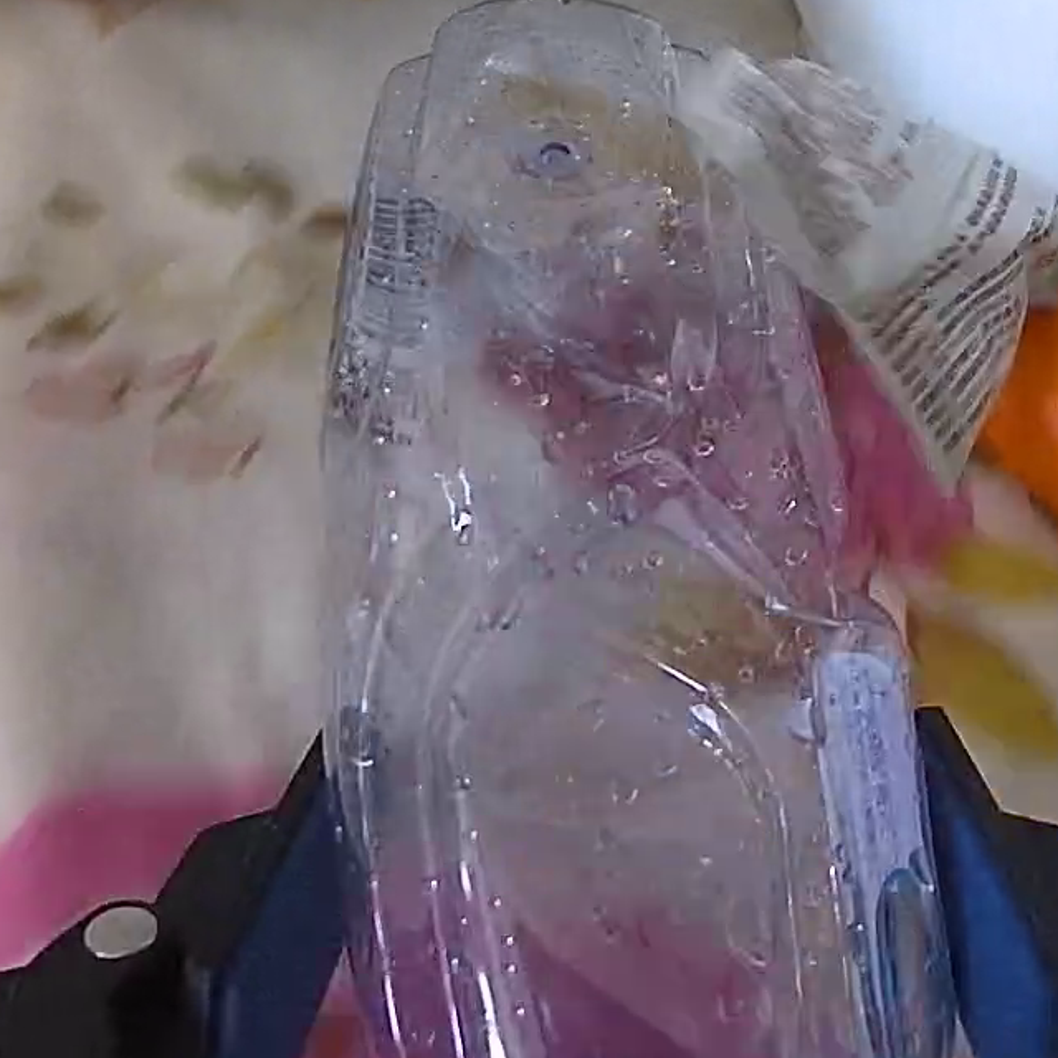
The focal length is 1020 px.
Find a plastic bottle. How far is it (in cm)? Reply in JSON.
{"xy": [645, 934], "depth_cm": 8.1}
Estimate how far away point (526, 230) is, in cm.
11.4
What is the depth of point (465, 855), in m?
0.085
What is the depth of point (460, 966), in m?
0.081
